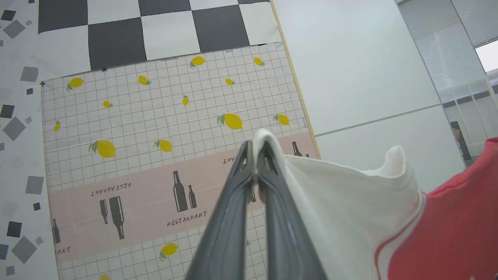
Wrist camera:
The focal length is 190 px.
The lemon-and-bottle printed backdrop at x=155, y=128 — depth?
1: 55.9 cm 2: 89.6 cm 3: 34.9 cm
2: 89.6 cm
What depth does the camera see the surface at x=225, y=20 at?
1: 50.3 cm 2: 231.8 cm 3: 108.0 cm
3: 108.0 cm
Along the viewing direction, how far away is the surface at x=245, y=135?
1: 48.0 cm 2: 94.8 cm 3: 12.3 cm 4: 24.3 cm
2: 94.8 cm
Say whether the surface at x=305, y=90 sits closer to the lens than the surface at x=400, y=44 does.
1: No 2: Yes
2: Yes
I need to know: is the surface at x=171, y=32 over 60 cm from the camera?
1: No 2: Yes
2: Yes
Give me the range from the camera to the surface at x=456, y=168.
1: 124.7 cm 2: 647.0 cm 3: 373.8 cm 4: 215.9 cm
1: 124.7 cm
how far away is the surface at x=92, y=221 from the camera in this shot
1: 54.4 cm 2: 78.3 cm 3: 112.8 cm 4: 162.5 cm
2: 78.3 cm
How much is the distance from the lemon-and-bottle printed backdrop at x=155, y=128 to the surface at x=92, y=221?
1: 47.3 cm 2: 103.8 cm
1: 47.3 cm
